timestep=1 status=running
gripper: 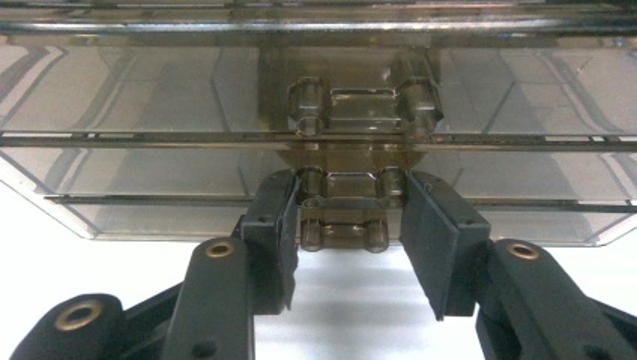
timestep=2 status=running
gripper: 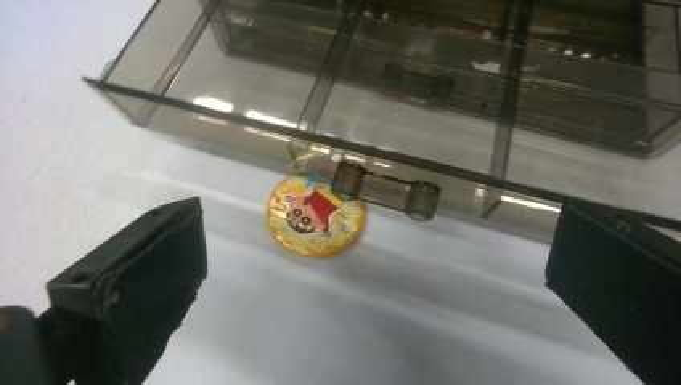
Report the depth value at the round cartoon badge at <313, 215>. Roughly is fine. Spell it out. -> One hundred fifty-four millimetres.
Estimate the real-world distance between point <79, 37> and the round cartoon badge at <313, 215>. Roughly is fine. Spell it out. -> Two hundred three millimetres.
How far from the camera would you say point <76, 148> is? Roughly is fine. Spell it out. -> One hundred eighty-three millimetres.
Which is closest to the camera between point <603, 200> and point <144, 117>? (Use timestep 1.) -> Point <144, 117>.
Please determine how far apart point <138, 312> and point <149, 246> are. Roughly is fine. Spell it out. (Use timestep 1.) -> Ninety-three millimetres.
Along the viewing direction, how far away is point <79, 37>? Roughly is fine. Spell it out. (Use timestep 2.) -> Two hundred twenty-two millimetres.
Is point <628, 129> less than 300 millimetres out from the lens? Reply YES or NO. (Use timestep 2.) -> YES.
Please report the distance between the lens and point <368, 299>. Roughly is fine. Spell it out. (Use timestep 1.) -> One hundred thirty-five millimetres.
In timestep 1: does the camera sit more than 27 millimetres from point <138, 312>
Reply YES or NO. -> YES.
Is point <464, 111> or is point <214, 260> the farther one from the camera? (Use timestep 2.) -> Point <464, 111>.
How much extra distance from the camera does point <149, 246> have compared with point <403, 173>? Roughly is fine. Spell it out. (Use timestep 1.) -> Fifty-six millimetres.
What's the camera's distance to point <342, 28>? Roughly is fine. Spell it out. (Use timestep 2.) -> One hundred sixty millimetres.
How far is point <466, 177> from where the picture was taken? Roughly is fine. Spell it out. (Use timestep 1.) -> Ninety millimetres.
